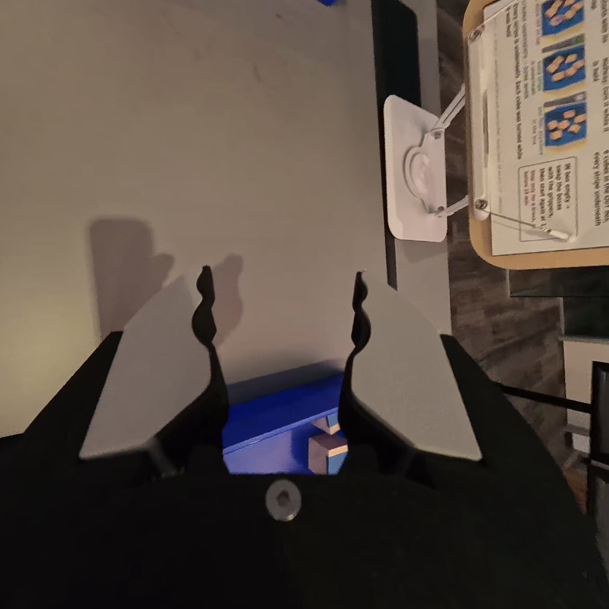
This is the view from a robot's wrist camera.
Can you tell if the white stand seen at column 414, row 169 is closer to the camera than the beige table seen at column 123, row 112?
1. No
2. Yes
1
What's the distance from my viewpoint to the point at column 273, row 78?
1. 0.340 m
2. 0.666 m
1
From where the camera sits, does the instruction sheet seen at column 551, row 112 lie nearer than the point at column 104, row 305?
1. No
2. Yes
1
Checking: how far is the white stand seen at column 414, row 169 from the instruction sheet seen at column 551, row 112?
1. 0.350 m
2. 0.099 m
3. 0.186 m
3
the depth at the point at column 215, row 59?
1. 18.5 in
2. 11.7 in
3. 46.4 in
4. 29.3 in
2
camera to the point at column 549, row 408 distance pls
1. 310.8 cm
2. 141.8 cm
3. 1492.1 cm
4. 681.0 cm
1
